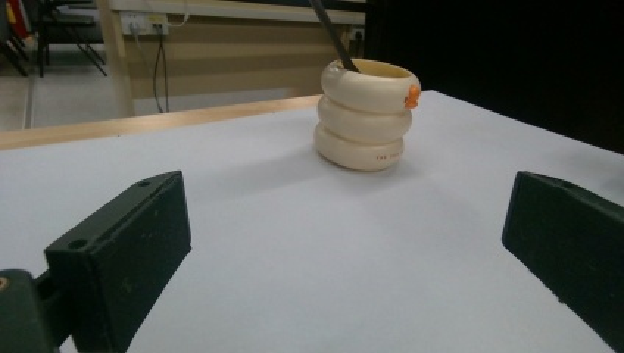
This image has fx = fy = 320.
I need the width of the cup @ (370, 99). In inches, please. 3.8in
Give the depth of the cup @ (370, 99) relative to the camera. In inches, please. 11.8in
